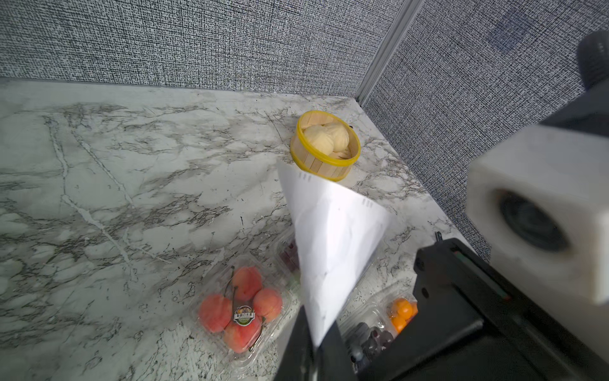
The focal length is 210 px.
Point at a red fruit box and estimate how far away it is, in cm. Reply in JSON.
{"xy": [244, 306], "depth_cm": 25.9}
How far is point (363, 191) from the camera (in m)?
0.52
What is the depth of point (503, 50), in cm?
50.2
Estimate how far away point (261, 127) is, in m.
0.50
